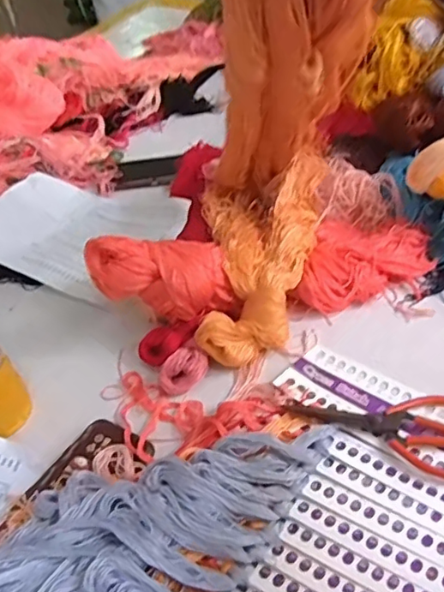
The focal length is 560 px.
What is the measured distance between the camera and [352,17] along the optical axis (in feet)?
1.828

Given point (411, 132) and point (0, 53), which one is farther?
point (0, 53)

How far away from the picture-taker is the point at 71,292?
73.9 cm

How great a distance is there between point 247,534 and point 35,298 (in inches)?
17.32

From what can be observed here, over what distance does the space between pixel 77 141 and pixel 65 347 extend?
455mm

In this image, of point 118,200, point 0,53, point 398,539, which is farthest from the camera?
point 0,53

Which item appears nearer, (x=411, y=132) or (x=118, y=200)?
(x=411, y=132)

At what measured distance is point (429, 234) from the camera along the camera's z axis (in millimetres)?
675

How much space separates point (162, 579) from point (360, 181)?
0.526 m

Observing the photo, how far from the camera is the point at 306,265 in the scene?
0.648 m

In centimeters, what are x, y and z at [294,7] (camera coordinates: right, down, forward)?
(6.4, -23.9, 51.2)

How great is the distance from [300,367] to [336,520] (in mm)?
183

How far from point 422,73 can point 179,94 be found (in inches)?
20.60

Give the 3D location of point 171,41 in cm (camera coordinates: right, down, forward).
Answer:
(-9.7, -51.6, 127.0)

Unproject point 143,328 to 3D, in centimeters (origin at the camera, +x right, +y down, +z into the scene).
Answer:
(-9.1, 4.2, 67.5)

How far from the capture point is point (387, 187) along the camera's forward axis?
707 mm

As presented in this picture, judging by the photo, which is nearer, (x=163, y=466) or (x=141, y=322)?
(x=163, y=466)

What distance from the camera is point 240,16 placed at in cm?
52.3

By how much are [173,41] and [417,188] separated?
798 millimetres

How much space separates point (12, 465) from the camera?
1.797 feet

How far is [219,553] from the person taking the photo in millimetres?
431

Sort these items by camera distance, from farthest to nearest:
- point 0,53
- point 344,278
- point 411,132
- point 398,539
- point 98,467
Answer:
point 0,53 → point 411,132 → point 344,278 → point 98,467 → point 398,539

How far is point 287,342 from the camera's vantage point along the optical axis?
0.633 metres
